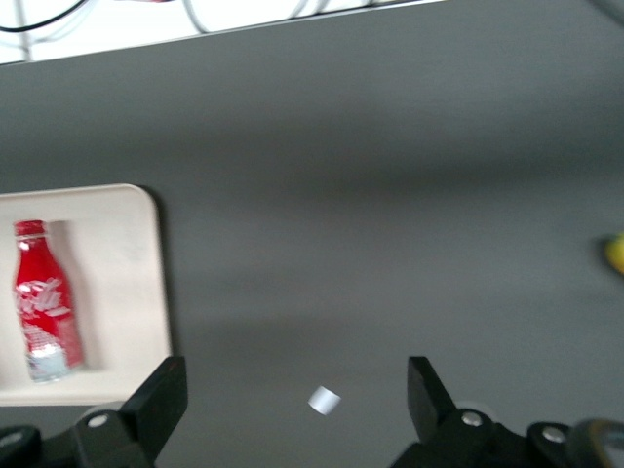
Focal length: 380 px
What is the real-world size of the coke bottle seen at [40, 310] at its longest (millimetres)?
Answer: around 182 mm
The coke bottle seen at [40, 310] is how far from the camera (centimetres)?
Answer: around 41.8 cm
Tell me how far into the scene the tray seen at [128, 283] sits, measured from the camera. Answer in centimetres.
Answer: around 45.4 cm
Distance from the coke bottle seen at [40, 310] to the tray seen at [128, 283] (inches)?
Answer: around 3.7 in
